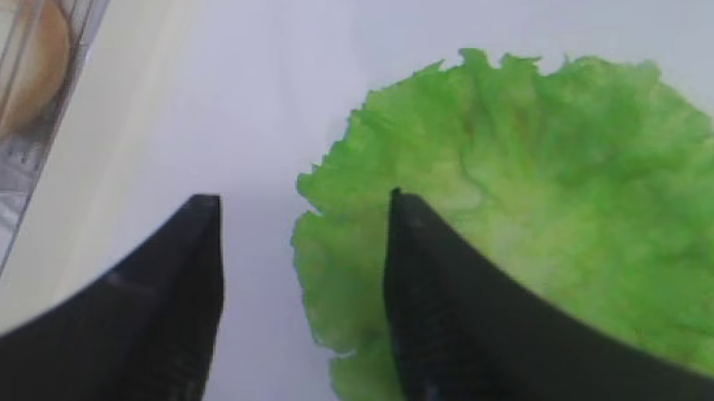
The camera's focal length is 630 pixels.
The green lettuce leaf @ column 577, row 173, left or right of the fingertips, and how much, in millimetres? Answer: right: 69
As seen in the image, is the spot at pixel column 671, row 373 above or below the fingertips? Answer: below
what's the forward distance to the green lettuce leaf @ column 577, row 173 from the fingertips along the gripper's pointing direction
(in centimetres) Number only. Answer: 4
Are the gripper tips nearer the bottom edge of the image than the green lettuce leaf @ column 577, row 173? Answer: yes
